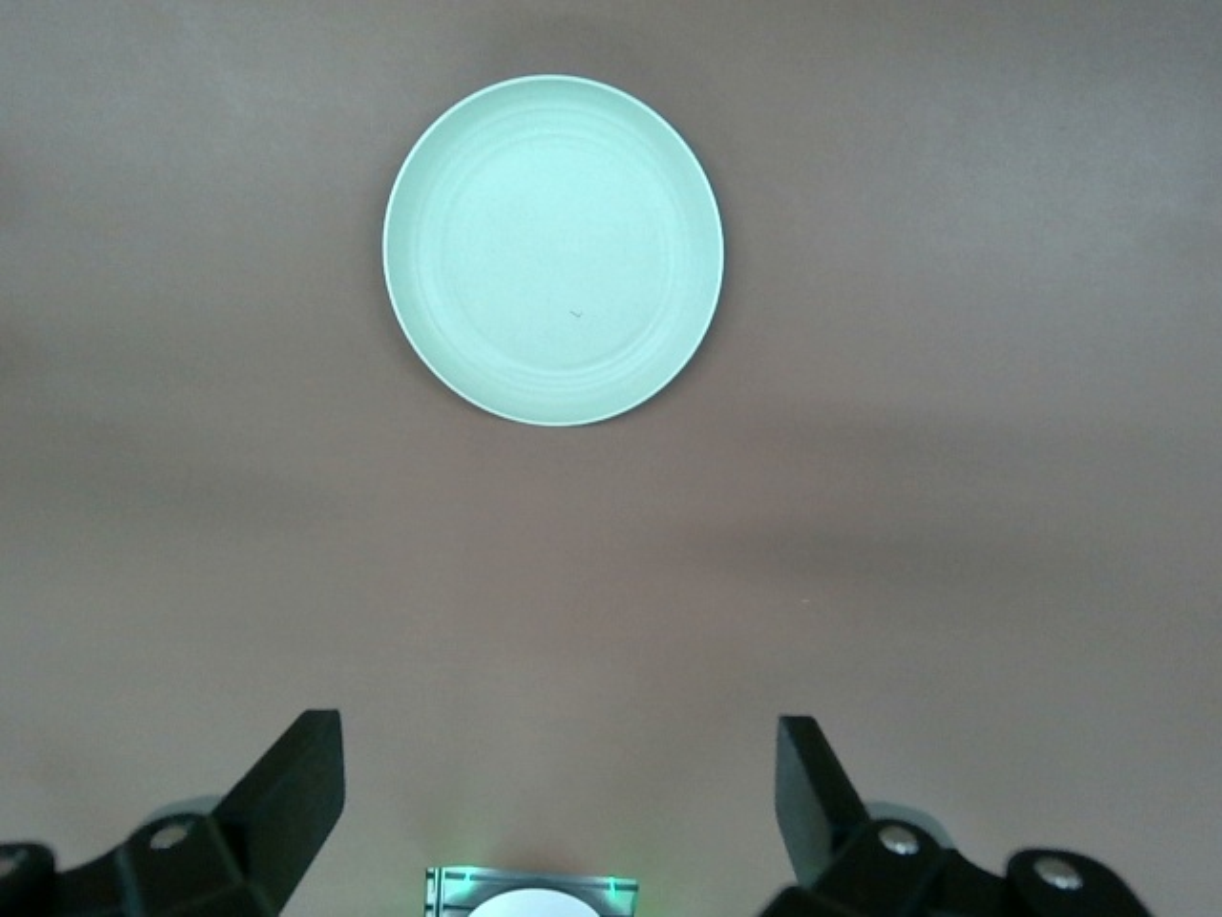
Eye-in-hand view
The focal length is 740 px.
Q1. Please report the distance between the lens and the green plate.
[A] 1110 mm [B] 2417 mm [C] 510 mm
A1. [C]

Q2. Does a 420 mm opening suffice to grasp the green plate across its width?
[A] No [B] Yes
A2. [B]

